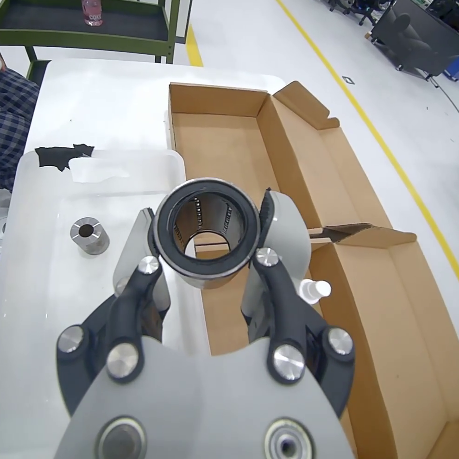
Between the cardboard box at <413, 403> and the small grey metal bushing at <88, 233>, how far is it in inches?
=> 20.3 inches
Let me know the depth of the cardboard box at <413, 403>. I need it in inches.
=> 10.9 inches
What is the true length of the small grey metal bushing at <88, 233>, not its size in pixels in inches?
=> 2.2 inches
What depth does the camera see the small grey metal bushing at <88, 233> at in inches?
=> 11.6 inches
